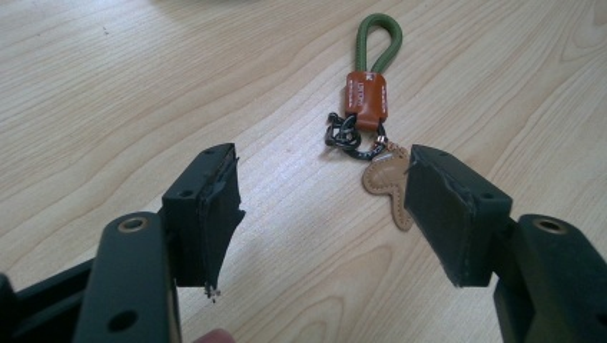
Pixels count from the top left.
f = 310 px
Input: what is distance of pixel column 491, row 227 to the camera
a. 137 millimetres
b. 77 millimetres
c. 245 millimetres
d. 43 millimetres
Output: b. 77 millimetres
Input: Quick one: pixel column 477, row 13 nearer the lens than the keychain located at column 368, row 135?
a. No
b. Yes
Output: a. No
Input: How far is the keychain located at column 368, row 135 located from pixel column 236, row 42?
a. 163 millimetres
b. 106 millimetres
c. 252 millimetres
Output: b. 106 millimetres
Input: Camera-to-pixel column 16, row 56 range?
a. 93 millimetres
b. 337 millimetres
c. 177 millimetres
d. 49 millimetres
Output: c. 177 millimetres
Input: Say which is nearer to the lens: pixel column 551, row 243 or pixel column 236, row 42.
a. pixel column 551, row 243
b. pixel column 236, row 42
Output: a. pixel column 551, row 243
Input: Is pixel column 128, row 262 more in the foreground than pixel column 521, row 17?
a. Yes
b. No
Output: a. Yes
